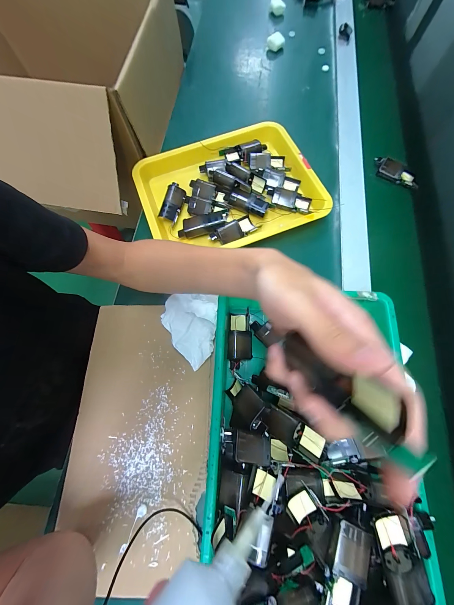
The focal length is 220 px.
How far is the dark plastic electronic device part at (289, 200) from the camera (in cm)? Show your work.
Edges: (267, 194), (311, 204)
Physical size ≈ 8.8 cm
Apparent size = √((311 − 267)² + (204 − 194)²) = 45 px
Depth = focal length × physical size / apparent size = 220 × 8.8 / 45 = 43.0 cm
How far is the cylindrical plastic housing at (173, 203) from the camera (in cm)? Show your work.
Edges: (178, 184), (162, 218)
Physical size ≈ 7.5 cm
Apparent size = √((178 − 162)² + (218 − 184)²) = 38 px
Depth = focal length × physical size / apparent size = 220 × 7.5 / 38 = 43.4 cm
